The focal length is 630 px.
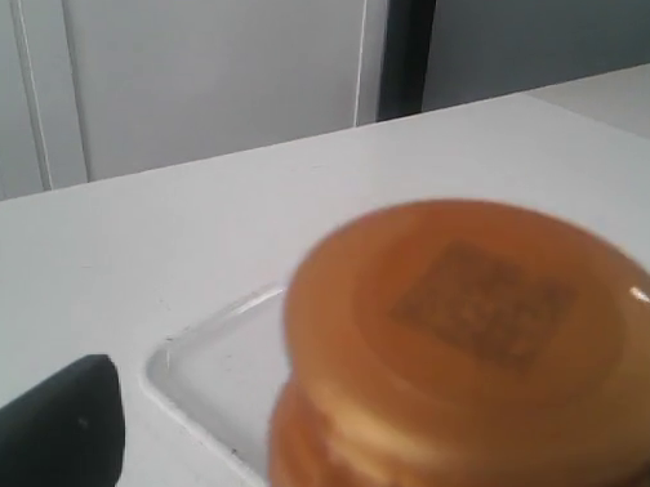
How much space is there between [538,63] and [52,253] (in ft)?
3.876

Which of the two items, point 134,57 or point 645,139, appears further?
point 134,57

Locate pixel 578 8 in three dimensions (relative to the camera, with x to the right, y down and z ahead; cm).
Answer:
(55.3, -51.4, 136.1)

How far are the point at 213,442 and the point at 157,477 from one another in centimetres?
3.1

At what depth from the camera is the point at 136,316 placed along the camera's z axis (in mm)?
440

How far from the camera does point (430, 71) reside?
1231 millimetres

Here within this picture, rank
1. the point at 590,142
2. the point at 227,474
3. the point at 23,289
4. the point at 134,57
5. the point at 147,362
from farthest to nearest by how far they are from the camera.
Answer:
the point at 134,57
the point at 590,142
the point at 23,289
the point at 147,362
the point at 227,474

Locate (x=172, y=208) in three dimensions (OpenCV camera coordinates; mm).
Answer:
(-135, -32, 572)

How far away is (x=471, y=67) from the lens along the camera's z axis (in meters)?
1.282

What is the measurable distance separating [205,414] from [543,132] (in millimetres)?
593

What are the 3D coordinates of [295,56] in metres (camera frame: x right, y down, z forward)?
(-0.048, -0.313, 1.059)

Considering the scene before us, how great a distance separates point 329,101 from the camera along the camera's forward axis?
1140 mm

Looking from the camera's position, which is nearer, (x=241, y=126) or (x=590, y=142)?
(x=590, y=142)

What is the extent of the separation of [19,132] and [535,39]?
3.341 ft

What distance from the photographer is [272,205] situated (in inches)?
23.18

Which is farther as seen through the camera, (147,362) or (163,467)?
(147,362)

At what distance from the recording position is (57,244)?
511 mm

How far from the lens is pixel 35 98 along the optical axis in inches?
34.56

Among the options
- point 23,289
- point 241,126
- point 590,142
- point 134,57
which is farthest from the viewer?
point 241,126

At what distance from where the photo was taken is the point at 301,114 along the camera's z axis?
1.122 m

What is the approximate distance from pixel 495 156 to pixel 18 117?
630 mm

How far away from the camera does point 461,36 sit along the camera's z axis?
1.230 m

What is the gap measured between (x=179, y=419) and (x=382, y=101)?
93.9 centimetres
